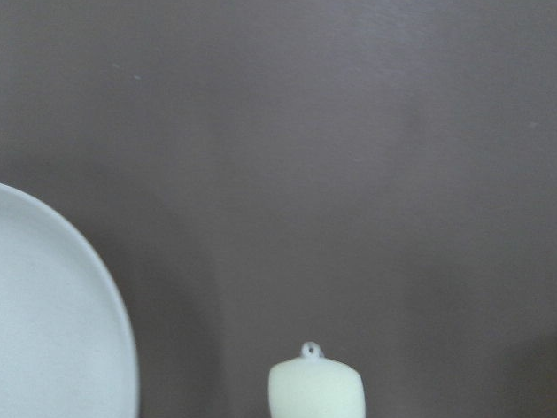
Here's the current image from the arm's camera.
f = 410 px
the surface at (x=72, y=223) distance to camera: 0.226 metres
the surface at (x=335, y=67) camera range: 0.228 metres
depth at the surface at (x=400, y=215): 0.215 metres
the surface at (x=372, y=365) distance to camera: 0.206 metres
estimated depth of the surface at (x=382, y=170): 0.219 metres
